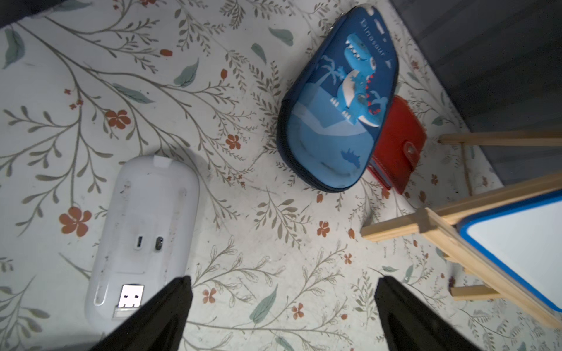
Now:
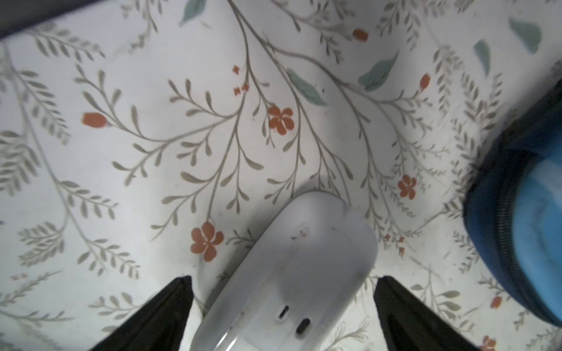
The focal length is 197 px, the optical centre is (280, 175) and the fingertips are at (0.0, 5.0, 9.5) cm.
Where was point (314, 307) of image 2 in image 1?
[160, 227]
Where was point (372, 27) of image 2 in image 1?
[174, 46]
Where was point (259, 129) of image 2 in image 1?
[100, 128]
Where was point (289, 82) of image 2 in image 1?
[117, 92]
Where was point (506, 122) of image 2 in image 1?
[287, 88]
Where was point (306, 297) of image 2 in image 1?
[151, 224]
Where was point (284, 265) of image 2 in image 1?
[123, 211]
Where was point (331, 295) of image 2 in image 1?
[168, 213]
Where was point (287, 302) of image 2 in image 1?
[139, 234]
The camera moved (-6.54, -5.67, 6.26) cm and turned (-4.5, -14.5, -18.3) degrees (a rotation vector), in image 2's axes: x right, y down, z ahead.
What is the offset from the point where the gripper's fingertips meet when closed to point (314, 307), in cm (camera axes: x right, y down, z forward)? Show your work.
Match in image 1: (160, 227)
Lens distortion: small
With the camera's turn undone = (160, 227) rotated by (4.5, 14.5, 18.3) degrees = (214, 178)
Shift in y = 178 - 307 = -129 px
Pixels from centre = 178 - 175 = 3 px
Depth = (focal length * move down - pixels from centre * move ahead) / shift = (197 * (-5.67) - 3 * 6.26) / (-129) = (-1116.99 - 18.78) / (-129) = -1135.77 / (-129) = 8.8 cm
Right of the camera ~ 1.5 cm
Down from the camera ~ 5.6 cm
From the fingertips = (right, down, depth) - fingertips = (1.5, 5.6, 8.8) - (0.0, 5.0, 9.5) = (1.5, 0.6, -0.7) cm
If I closed now, would that point be between the fingertips? yes
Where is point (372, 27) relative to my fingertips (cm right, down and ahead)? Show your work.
Match in image 1: (174, 46)
Lens distortion: small
With the camera's turn undone = (174, 46) rotated by (4.5, 14.5, 18.3) degrees = (272, 14)
Shift in x = 272 - 372 = -100 px
Pixels from centre = 272 - 280 = -8 px
Depth = (focal length * move right - pixels from centre * move ahead) / shift = (197 * (-6.54) - (-8) * 6.26) / (-100) = (-1288.38 - (-50.08)) / (-100) = -1238.3 / (-100) = 12.4 cm
Right of the camera ~ 5.8 cm
Down from the camera ~ -8.7 cm
From the fingertips = (right, down, depth) - fingertips = (5.8, -8.7, 12.4) - (0.0, 5.0, 9.5) = (5.8, -13.7, 2.9) cm
If I closed now, would that point be between the fingertips? no
